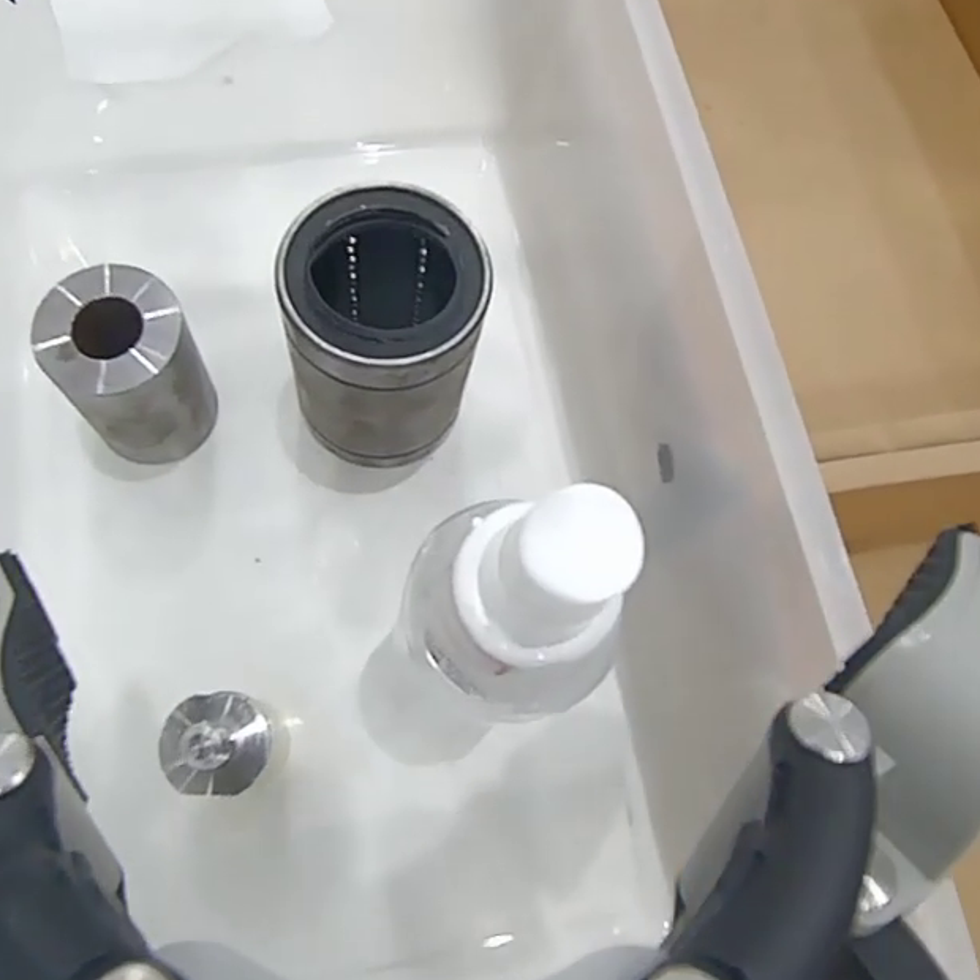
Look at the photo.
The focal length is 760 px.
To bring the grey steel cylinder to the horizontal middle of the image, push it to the right.
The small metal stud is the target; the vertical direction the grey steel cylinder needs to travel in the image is down.
